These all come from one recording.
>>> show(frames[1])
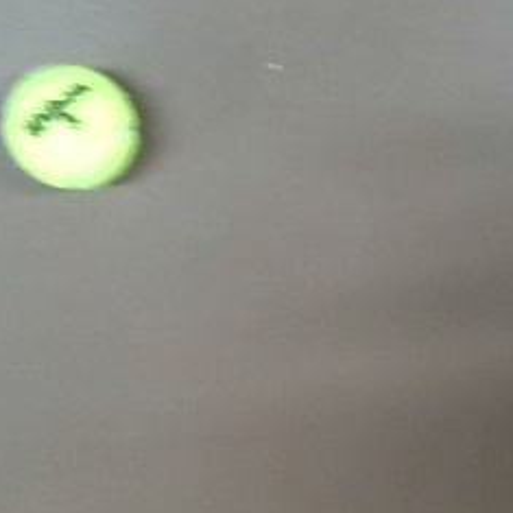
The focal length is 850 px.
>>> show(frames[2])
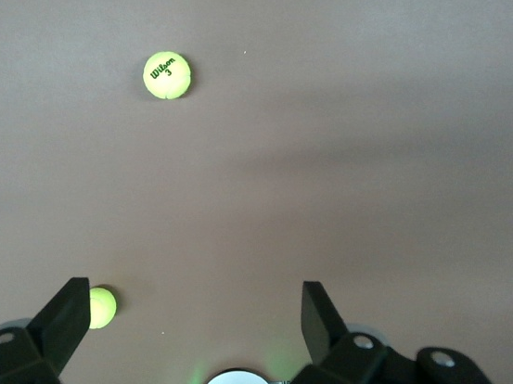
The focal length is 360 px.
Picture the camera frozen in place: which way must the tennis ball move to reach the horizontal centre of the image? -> right
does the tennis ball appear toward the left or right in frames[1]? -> left
